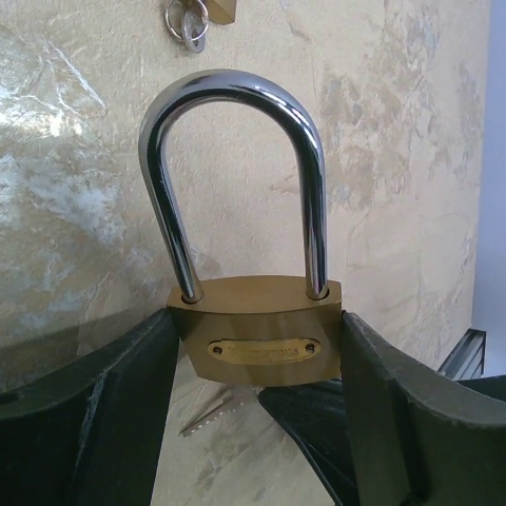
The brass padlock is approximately two inches in width.
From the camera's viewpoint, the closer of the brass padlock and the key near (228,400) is the brass padlock.
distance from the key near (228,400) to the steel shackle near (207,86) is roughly six inches
